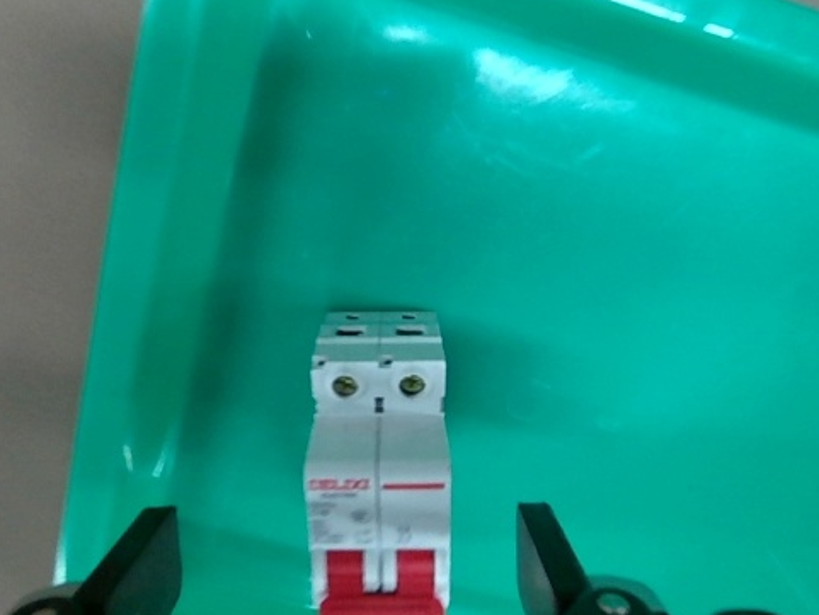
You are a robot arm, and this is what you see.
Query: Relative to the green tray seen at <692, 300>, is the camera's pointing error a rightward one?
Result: no
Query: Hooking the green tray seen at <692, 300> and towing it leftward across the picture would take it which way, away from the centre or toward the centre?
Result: toward the centre
